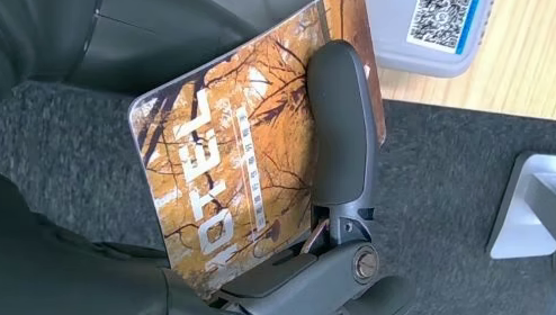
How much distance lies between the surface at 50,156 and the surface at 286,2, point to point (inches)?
~31.8 inches

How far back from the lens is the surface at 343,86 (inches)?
~4.9 inches

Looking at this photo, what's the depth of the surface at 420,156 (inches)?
~46.0 inches

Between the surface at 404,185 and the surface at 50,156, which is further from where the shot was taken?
the surface at 404,185

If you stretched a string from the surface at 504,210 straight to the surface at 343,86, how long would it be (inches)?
~52.7 inches

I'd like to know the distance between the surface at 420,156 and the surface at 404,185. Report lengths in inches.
~3.2 inches

